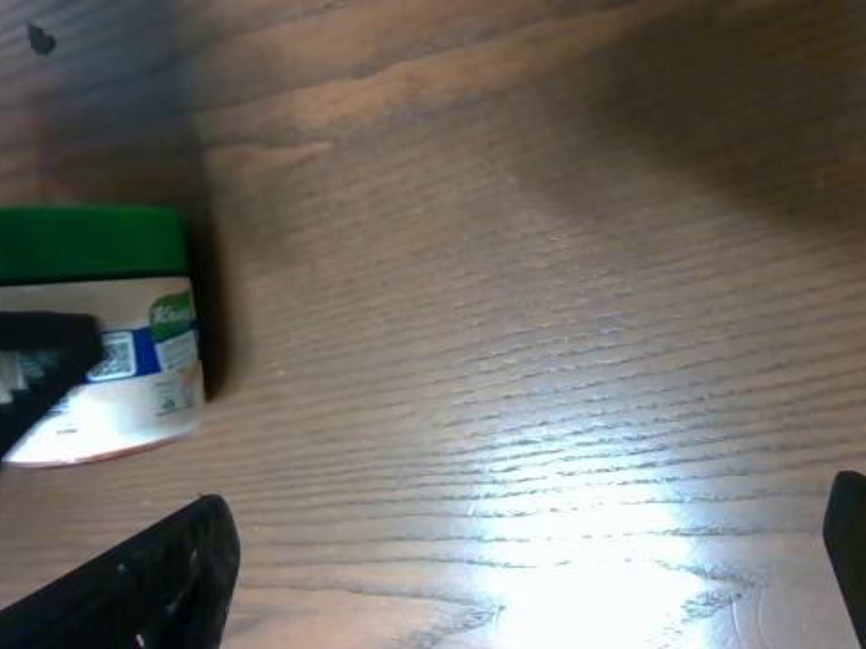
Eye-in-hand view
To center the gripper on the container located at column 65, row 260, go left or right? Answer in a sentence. For the container, it's left.
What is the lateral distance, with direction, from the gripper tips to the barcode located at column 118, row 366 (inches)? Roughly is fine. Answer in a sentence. It's 5 inches to the left.
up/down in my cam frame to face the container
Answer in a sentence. The answer is up.
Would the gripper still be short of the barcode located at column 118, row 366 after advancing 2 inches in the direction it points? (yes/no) yes
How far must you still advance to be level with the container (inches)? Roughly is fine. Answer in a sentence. The container is 4 inches ahead.
